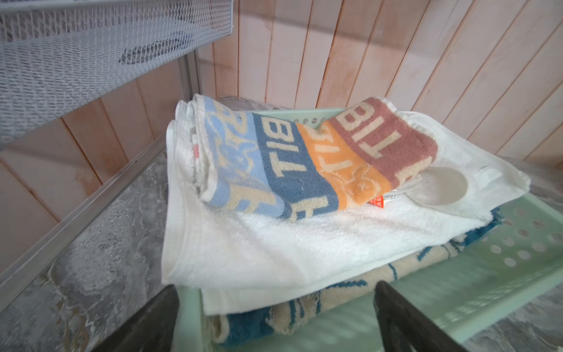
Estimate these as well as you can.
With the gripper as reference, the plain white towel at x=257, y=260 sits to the left.
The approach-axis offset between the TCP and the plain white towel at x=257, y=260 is 3.1 centimetres.
